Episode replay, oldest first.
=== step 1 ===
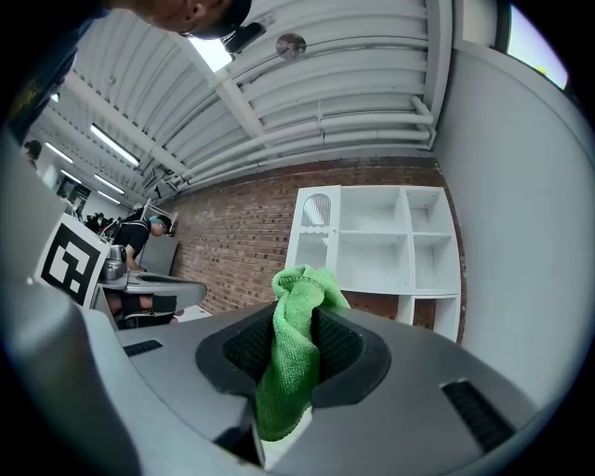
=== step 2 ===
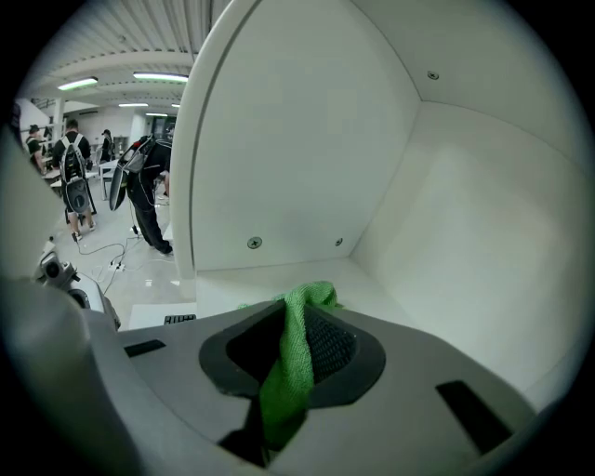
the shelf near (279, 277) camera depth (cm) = 15
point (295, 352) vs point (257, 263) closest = point (295, 352)
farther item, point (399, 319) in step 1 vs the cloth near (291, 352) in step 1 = point (399, 319) in step 1
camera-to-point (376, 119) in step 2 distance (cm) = 12
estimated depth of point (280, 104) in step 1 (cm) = 116
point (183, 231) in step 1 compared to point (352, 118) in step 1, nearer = point (352, 118) in step 1
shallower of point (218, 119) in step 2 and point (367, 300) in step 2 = point (218, 119) in step 2
